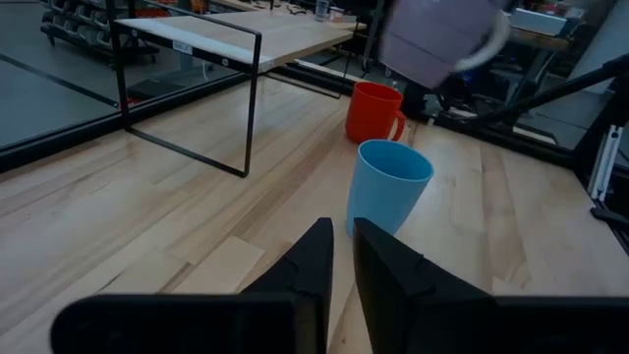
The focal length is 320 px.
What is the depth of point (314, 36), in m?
0.537
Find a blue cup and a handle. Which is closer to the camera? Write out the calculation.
Blue cup: at (383, 182), depth ~ 29.2 cm
Handle: at (400, 117), depth ~ 50.0 cm
Depths: 29.2 < 50.0
Closer to the camera: blue cup
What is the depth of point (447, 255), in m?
0.364
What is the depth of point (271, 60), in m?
0.371
